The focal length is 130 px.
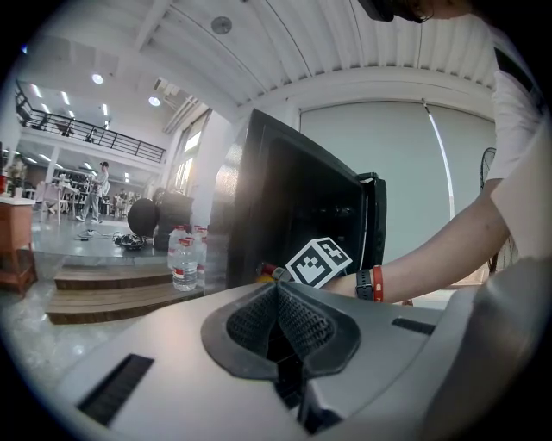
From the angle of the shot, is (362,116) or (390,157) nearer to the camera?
(390,157)

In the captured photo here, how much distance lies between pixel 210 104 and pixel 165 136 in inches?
263.70

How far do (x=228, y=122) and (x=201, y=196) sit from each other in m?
1.738

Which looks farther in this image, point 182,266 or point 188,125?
point 188,125

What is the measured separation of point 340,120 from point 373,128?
1.573ft

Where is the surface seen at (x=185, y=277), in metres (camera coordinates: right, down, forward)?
(-0.986, 0.641, 1.187)

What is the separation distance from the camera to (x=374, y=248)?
318 mm

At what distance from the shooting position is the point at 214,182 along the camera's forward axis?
2.325m

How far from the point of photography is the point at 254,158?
172 millimetres

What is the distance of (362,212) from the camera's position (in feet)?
1.170

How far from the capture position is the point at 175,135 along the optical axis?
5.233 m

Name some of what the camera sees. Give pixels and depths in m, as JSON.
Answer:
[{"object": "fridge", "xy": [250, 215], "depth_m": 0.170}]

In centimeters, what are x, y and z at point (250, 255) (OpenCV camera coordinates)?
(-3.3, 4.9, 17.0)

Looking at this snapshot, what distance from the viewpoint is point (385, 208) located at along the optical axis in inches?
12.84

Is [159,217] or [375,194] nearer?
[375,194]

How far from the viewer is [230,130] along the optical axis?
227.6 cm

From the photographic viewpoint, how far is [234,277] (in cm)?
16.0

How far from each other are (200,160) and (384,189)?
3541 mm
